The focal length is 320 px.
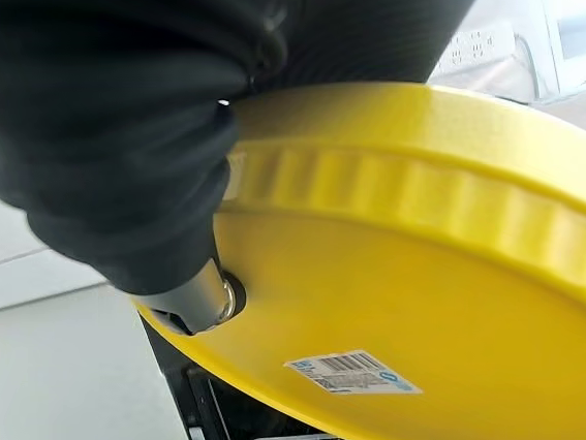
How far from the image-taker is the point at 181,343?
17.5 centimetres

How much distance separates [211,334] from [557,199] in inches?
6.12

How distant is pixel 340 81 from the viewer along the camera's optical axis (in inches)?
3.35

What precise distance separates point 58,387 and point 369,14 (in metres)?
0.465

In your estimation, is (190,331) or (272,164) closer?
(272,164)

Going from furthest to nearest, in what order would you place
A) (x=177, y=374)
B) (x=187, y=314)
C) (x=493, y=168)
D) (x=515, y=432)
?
(x=177, y=374) → (x=515, y=432) → (x=187, y=314) → (x=493, y=168)

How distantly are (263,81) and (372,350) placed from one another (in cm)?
10.6

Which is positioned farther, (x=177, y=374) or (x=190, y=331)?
(x=177, y=374)

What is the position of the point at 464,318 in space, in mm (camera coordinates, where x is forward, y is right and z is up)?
(94, 49, -29)

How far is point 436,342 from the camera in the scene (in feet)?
0.358

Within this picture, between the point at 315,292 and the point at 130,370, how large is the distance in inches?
12.80

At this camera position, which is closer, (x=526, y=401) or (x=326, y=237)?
(x=326, y=237)

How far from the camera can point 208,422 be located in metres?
0.344

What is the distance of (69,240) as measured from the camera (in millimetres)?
61

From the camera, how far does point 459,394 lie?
135mm

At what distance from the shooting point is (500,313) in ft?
0.286

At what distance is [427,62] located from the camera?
7.5cm

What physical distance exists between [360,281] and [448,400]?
94 mm

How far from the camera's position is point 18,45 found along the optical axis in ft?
0.136

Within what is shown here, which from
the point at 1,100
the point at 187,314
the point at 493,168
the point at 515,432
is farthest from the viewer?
the point at 515,432

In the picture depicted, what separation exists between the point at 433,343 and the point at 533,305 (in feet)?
0.126

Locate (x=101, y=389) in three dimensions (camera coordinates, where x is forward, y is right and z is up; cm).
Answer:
(34.5, -21.3, -19.0)

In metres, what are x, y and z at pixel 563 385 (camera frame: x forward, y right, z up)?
(0.105, 0.088, -0.054)
